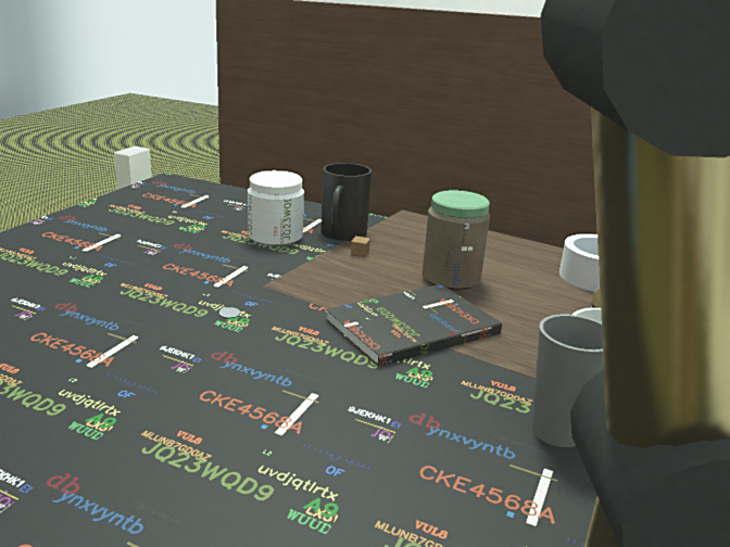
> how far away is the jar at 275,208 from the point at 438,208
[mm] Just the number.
252
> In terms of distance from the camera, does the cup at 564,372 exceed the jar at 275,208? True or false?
False.
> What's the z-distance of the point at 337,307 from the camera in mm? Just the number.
854
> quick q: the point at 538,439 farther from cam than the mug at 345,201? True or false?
False.
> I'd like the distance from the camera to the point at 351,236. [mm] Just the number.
1096
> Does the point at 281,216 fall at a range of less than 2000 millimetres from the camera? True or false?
True.
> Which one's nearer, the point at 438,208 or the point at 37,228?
point at 438,208
